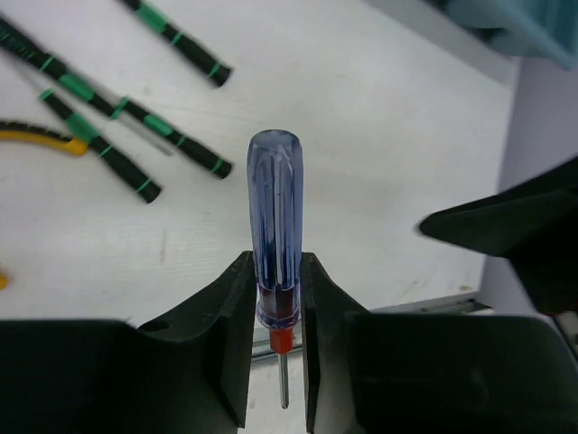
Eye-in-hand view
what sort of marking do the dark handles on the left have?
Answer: green bands
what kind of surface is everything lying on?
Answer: a plain whitish surface
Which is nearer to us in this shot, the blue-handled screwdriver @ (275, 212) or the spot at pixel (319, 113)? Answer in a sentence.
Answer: That would be the blue-handled screwdriver @ (275, 212).
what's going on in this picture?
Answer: a black gripper is holding a screwdriver with a clear bluish handle above a pale surface where several black and green tools are lying.
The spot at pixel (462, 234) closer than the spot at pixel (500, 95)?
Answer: Yes.
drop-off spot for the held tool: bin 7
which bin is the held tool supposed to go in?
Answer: bin 7
